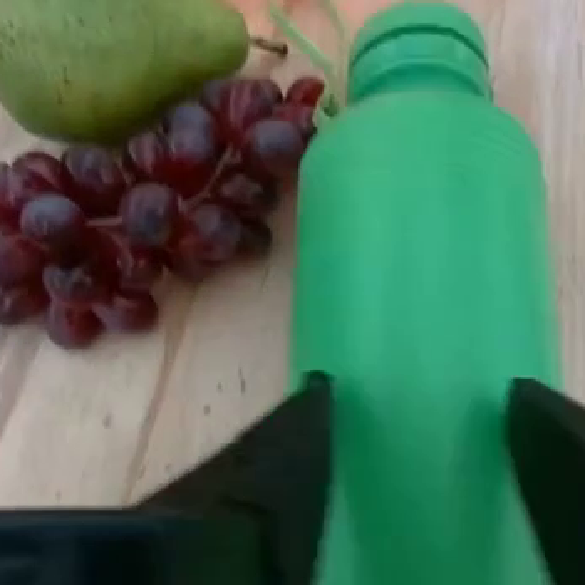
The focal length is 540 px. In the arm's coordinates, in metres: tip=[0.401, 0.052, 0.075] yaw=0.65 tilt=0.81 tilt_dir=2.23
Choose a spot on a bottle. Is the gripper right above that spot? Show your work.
Bottle: pixel (424, 302)
Spot straight below the gripper: (419, 394)
Gap right in the picture: about 0.001 m
Gap up in the picture: about 0.017 m
Picture right, in the arm's axes = (cos(yaw), sin(yaw)) = (cos(0.65), sin(0.65)) = (0.796, 0.605)
Picture up, in the arm's axes = (-sin(yaw), cos(yaw)) = (-0.605, 0.796)
Move = gap right * picture right + gap up * picture up = 0.001 * (0.796, 0.605) + 0.017 * (-0.605, 0.796) = (-0.009, 0.014) m
New position = tip + move = (0.401, 0.052) + (-0.009, 0.014) = (0.392, 0.066) m
Distance to move = sqrt((-0.009)^2 + 0.014^2) = 0.017 m
Lined up (within 0.02 m)? 0.017 < 0.02, so yes
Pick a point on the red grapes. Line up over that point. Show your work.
Red grapes: pixel (94, 227)
Spot straight below the gripper: (419, 394)
Gap right in the picture: about -0.096 m
Gap up in the picture: about 0.063 m
Picture right, in the arm's axes = (cos(yaw), sin(yaw)) = (cos(0.65), sin(0.65)) = (0.796, 0.605)
Picture up, in the arm's axes = (-sin(yaw), cos(yaw)) = (-0.605, 0.796)
Move = gap right * picture right + gap up * picture up = -0.096 * (0.796, 0.605) + 0.063 * (-0.605, 0.796) = (-0.115, -0.008) m
New position = tip + move = (0.401, 0.052) + (-0.115, -0.008) = (0.286, 0.044) m
Distance to move = sqrt((-0.115)^2 + (-0.008)^2) = 0.115 m
Lined up before moving (within 0.02 m)? 0.115 >= 0.02, so no
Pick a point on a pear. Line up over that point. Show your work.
Pear: pixel (94, 61)
Spot straight below the gripper: (419, 394)
Gap right in the picture: about -0.098 m
Gap up in the picture: about 0.112 m
Picture right, in the arm's axes = (cos(yaw), sin(yaw)) = (cos(0.65), sin(0.65)) = (0.796, 0.605)
Picture up, in the arm's axes = (-sin(yaw), cos(yaw)) = (-0.605, 0.796)
Move = gap right * picture right + gap up * picture up = -0.098 * (0.796, 0.605) + 0.112 * (-0.605, 0.796) = (-0.146, 0.030) m
New position = tip + move = (0.401, 0.052) + (-0.146, 0.030) = (0.255, 0.082) m
Distance to move = sqrt((-0.146)^2 + 0.030^2) = 0.149 m
Lined up before moving (within 0.02 m)? 0.149 >= 0.02, so no
